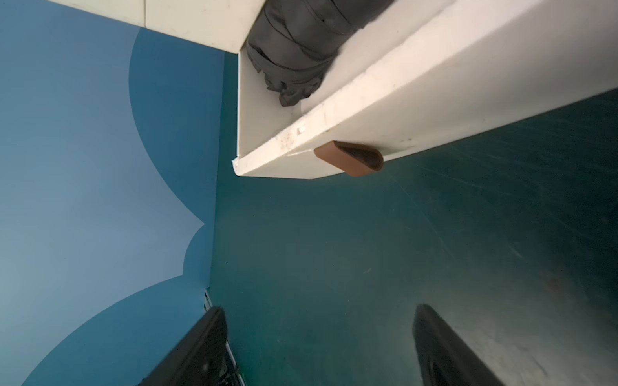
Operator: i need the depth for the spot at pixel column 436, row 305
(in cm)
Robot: about 15.3 centimetres
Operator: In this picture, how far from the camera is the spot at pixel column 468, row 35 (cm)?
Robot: about 6.3 centimetres
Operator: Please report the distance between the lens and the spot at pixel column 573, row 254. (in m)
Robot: about 0.105 metres
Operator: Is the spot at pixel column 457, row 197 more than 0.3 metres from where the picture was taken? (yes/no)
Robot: no
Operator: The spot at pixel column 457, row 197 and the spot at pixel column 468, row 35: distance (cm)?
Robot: about 9.9 centimetres
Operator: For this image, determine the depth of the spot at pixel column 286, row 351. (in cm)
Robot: about 30.6 centimetres
